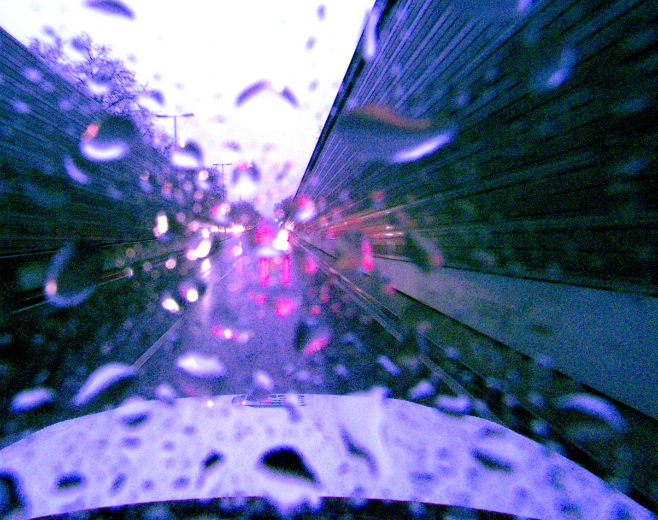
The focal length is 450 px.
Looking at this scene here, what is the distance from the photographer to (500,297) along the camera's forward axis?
5.45 meters

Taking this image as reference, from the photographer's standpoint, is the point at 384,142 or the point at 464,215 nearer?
the point at 464,215

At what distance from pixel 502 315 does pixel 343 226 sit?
11.5 meters

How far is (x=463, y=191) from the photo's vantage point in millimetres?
6269

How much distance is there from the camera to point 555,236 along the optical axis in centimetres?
441

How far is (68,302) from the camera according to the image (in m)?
11.3

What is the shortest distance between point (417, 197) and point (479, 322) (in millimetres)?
2920

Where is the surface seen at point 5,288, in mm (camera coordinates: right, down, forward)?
(-6680, 613, 8422)

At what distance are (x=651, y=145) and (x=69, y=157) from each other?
12828 mm

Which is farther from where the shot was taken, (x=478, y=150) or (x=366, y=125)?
(x=366, y=125)

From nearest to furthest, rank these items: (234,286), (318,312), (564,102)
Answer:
(564,102) < (318,312) < (234,286)

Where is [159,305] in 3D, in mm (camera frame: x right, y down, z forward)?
(-3324, 897, 8435)

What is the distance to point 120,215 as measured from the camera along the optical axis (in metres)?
15.7

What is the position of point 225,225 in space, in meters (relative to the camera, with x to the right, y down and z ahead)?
(-12.39, -4.00, 51.76)

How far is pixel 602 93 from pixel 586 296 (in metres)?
1.58

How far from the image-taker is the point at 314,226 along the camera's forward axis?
29673 mm

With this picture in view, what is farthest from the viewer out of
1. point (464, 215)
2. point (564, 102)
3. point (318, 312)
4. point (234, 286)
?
point (234, 286)

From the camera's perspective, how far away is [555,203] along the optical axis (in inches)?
170

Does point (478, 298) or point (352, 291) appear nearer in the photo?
point (478, 298)

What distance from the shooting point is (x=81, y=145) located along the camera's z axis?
1250cm

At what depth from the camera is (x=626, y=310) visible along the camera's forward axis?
11.8 ft

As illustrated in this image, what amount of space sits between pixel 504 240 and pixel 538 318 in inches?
38.2

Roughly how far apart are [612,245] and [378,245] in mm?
7520
